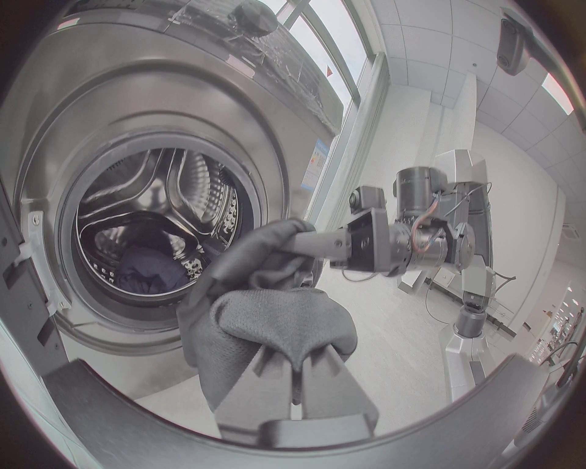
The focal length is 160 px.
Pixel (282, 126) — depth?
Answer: That's 21.3 cm.
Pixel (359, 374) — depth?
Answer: That's 56.3 cm.
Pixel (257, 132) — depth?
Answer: That's 19.4 cm.
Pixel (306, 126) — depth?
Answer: That's 24.6 cm.
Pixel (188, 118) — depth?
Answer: That's 12.9 cm.
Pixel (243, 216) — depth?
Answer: That's 31.3 cm.
